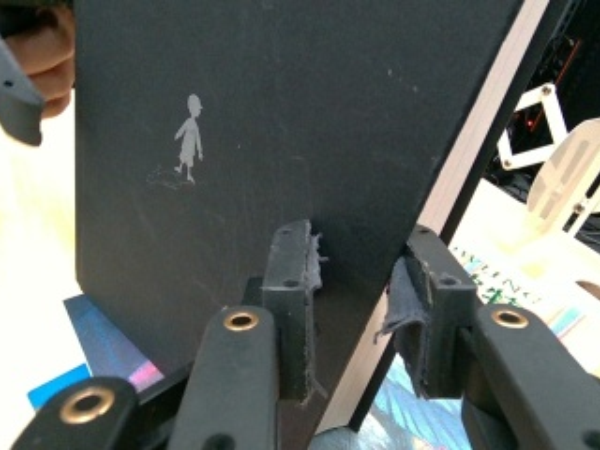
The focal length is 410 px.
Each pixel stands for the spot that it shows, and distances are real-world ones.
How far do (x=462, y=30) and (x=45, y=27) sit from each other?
0.217 m

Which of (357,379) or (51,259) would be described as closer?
(357,379)

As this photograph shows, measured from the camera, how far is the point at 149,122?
156mm

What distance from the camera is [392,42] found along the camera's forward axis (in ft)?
0.314

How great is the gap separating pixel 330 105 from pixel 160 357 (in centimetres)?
15.7

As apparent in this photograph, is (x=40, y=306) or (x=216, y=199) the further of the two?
(x=40, y=306)

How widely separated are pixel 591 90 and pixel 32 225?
1.996 metres

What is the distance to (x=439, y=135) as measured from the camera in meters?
0.093

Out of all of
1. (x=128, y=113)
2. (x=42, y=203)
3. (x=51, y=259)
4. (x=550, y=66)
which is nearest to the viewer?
(x=128, y=113)

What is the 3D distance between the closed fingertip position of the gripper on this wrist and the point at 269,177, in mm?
31

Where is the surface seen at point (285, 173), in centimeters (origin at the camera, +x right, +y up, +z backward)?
(-0.4, 1.5, -11.5)

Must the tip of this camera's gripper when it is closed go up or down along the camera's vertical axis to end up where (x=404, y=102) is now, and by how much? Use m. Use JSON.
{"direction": "up", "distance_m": 0.036}

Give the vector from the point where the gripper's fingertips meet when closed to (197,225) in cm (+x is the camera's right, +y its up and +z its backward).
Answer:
(-5.0, 0.6, -3.4)

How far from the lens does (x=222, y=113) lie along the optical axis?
0.442ft

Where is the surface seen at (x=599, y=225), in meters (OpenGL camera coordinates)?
(1.399, -0.004, -1.833)

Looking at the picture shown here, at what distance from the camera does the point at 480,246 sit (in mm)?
413

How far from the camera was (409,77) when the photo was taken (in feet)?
0.312

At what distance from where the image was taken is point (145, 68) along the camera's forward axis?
0.507 ft

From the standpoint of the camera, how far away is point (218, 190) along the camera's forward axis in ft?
0.454

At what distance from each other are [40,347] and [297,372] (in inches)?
9.23

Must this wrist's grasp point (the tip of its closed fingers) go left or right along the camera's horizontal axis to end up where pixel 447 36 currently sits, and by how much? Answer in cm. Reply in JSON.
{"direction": "right", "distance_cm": 1.8}

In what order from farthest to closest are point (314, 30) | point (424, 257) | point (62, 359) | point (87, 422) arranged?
point (62, 359) > point (314, 30) > point (424, 257) > point (87, 422)

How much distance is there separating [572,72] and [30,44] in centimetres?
214.0

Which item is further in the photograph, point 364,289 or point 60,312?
point 60,312

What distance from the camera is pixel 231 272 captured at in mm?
136

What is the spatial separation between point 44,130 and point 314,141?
17.52 inches

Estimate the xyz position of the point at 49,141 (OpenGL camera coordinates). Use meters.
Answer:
(-0.254, 0.085, -0.423)
